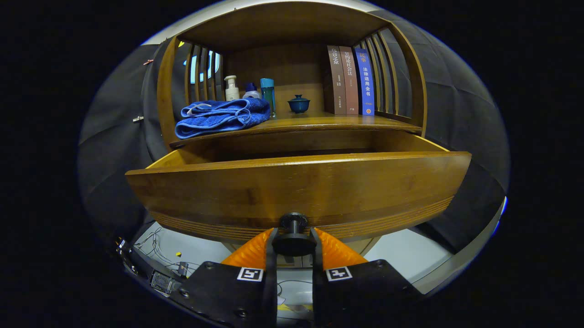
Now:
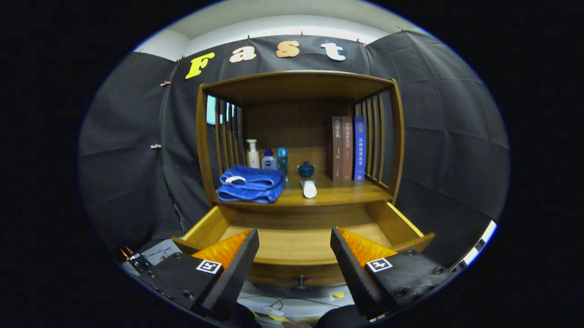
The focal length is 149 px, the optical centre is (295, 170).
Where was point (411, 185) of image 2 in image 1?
hidden
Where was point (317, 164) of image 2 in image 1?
[313, 100]
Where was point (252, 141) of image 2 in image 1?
[231, 77]
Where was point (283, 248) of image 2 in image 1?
hidden
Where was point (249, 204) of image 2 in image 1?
[216, 136]
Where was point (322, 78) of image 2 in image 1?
[310, 6]
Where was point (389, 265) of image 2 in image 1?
on the gripper
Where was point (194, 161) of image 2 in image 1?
hidden
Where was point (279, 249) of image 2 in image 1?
hidden
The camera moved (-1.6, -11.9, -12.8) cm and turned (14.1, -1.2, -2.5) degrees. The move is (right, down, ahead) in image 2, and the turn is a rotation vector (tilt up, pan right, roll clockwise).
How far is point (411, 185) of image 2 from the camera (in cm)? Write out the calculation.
Match in image 1: hidden, so can't triangulate
Depth by eye ≈ 77.1 cm
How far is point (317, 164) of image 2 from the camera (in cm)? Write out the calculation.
Match in image 1: (313, 100)
Lens distortion: too large to triangulate
Depth by eye ≈ 69.6 cm
